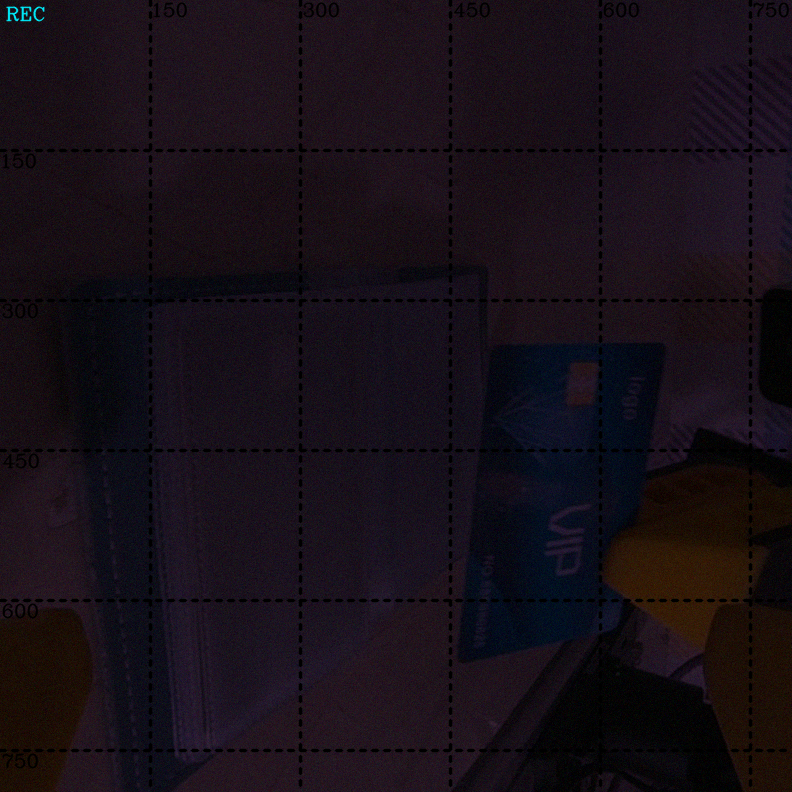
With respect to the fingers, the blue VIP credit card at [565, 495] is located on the right.
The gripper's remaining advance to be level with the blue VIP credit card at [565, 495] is 7 cm.
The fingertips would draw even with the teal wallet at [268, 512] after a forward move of 5 cm.
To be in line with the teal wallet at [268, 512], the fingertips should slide 3 cm to the left.
